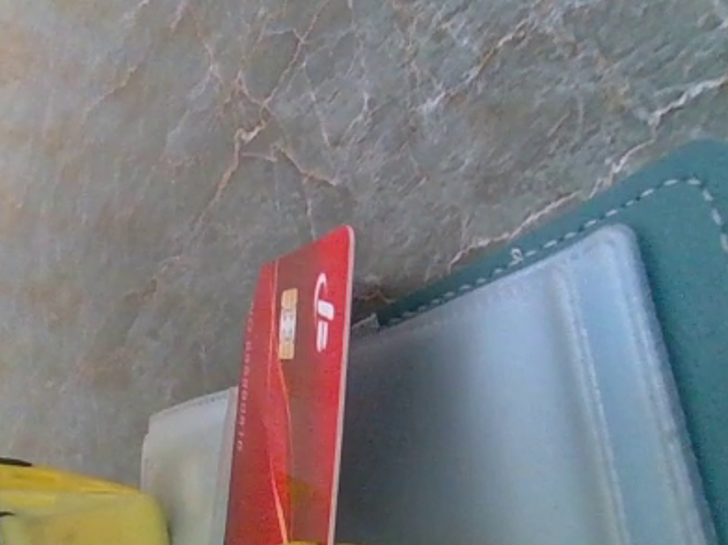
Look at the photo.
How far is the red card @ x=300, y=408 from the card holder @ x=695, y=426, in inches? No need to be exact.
About 2 in apart.
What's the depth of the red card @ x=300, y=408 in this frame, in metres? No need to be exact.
Its depth is about 0.10 m.
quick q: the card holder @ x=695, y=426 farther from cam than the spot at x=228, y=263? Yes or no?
no
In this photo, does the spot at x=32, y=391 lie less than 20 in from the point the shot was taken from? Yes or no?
yes
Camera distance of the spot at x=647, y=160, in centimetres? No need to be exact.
Depth: 8 cm.
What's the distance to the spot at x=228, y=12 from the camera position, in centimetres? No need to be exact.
18 cm from the camera.
